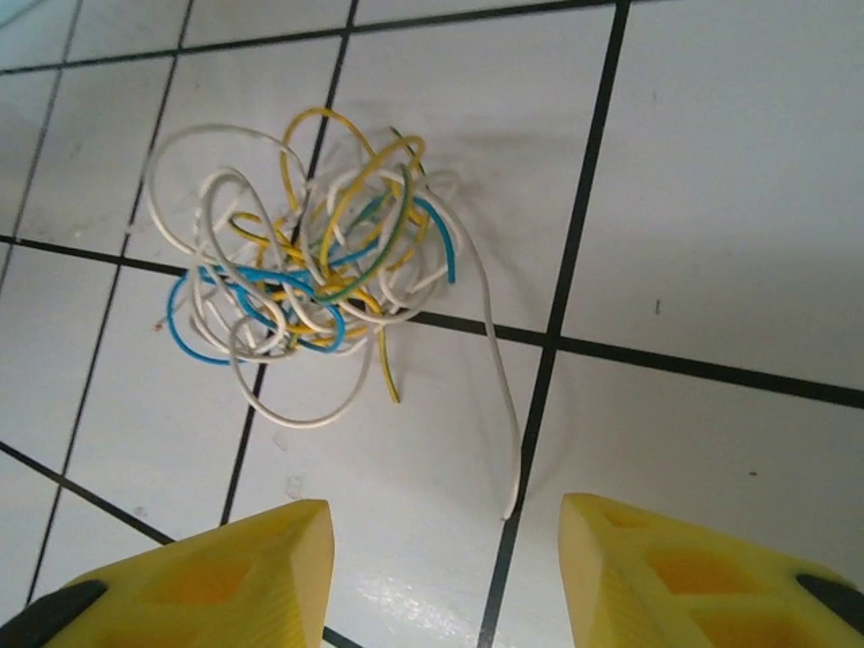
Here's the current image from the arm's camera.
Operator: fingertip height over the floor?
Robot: 53 mm
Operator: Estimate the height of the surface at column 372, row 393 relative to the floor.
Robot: 0 mm
